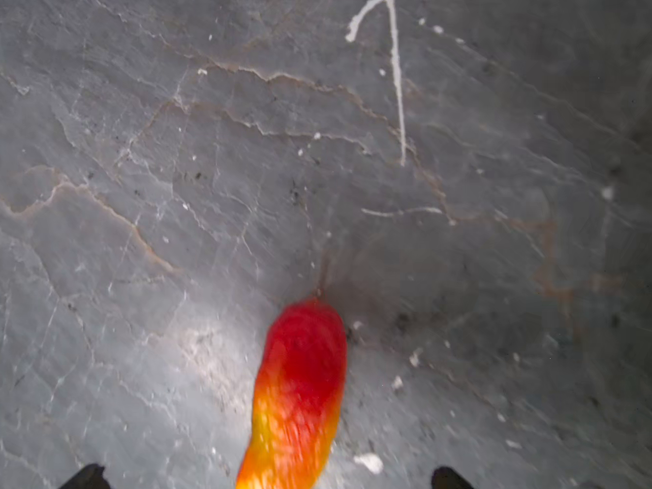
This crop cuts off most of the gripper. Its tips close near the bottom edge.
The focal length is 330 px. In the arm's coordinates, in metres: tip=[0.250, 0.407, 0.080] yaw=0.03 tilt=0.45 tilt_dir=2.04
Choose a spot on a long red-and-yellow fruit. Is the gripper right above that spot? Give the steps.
Long red-and-yellow fruit: pixel (301, 377)
Spot straight below the gripper: (296, 434)
Offset right in the picture ≈ 0.002 m
Offset up in the picture ≈ 0.020 m
Picture right, in the arm's axes = (cos(yaw), sin(yaw)) = (cos(0.03), sin(0.03)) = (1.000, 0.030)
Picture up, in the arm's axes = (-sin(yaw), cos(yaw)) = (-0.030, 1.000)
Move = offset right × picture right + offset up × picture up = 0.002 × (1.000, 0.030) + 0.020 × (-0.030, 1.000) = (0.001, 0.020) m
New position = tip + move = (0.250, 0.407) + (0.001, 0.020) = (0.251, 0.427) m
Distance to move = √(0.001² + 0.020²) = 0.02002 m
Lined up (within 0.02 m)? 0.02002 ≥ 0.02, so no
